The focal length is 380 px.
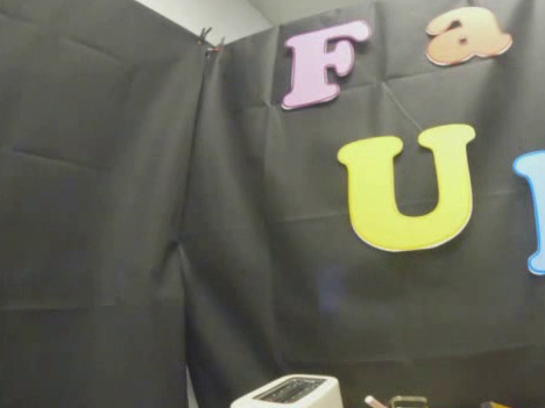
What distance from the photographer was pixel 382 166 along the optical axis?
3.034 ft

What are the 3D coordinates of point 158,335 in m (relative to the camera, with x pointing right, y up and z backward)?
(-0.352, -0.407, -0.984)

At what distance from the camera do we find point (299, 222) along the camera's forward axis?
3.294 ft

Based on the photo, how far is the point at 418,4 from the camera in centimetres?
106.7

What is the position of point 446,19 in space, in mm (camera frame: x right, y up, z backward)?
(492, 691, -959)

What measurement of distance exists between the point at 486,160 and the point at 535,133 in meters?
0.16

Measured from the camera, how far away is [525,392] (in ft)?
2.00

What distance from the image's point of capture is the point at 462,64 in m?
0.90

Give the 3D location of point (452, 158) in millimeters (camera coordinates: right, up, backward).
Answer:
(435, 135, -833)

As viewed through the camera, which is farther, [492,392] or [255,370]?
[255,370]

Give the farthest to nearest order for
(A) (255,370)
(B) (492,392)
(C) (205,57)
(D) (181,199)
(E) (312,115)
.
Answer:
(C) (205,57), (D) (181,199), (E) (312,115), (A) (255,370), (B) (492,392)

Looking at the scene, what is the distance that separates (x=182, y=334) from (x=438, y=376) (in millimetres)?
735

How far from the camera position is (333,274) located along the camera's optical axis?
0.92 metres

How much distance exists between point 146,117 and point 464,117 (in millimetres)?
991

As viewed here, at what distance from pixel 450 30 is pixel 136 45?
1.08 m

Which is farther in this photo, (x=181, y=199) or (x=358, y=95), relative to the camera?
(x=181, y=199)

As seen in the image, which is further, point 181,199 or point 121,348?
point 181,199

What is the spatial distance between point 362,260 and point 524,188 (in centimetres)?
44.8

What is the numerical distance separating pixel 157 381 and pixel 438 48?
137.0 cm

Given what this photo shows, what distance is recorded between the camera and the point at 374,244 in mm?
881

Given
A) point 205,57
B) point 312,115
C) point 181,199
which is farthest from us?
point 205,57

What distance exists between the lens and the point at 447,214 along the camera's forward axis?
80.6cm

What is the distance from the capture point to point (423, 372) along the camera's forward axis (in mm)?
752
